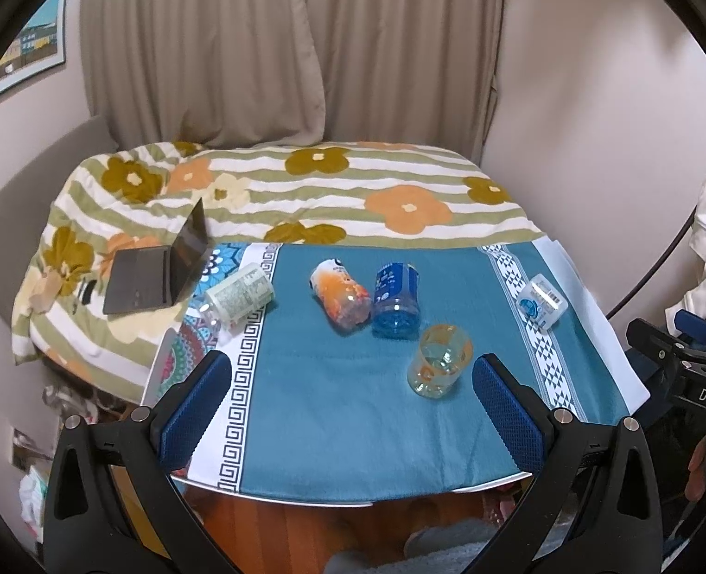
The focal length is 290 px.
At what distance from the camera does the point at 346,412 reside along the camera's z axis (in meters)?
0.316

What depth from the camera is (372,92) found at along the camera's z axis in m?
1.206

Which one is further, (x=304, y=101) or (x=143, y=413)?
(x=304, y=101)

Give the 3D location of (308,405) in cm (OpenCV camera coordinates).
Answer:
(-5.3, 14.3, 31.9)

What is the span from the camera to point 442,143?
1.439m

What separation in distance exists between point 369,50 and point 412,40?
0.738 feet

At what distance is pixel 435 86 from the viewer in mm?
1176

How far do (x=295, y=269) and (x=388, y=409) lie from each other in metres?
0.266

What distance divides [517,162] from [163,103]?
5.887 ft

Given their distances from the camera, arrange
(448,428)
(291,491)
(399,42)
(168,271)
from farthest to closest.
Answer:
1. (399,42)
2. (168,271)
3. (448,428)
4. (291,491)

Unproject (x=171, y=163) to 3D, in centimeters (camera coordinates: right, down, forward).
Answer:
(-88.9, -59.1, 109.6)

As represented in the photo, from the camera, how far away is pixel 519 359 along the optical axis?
0.365 metres

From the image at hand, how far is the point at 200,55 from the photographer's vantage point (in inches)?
34.82

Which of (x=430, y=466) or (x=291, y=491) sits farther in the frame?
(x=430, y=466)

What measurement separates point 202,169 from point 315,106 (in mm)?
577

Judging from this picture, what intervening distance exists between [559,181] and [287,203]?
1.059 m

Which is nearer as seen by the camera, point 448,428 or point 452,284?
point 448,428

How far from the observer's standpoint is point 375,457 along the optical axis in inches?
10.98

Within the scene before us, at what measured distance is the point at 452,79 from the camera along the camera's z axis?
1152 mm

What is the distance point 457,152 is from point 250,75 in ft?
3.994

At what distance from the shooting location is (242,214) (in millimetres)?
885

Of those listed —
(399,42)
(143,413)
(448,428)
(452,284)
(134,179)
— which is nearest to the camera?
(143,413)

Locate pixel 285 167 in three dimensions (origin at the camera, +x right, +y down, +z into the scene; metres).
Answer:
(-0.273, -0.478, 1.058)
